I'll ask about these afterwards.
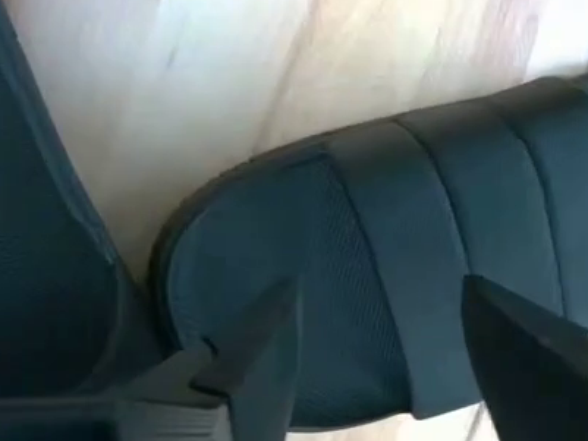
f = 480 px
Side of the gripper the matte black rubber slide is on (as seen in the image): right
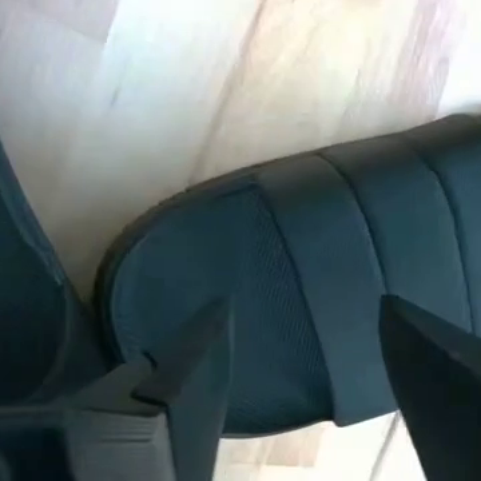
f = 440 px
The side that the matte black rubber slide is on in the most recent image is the right.
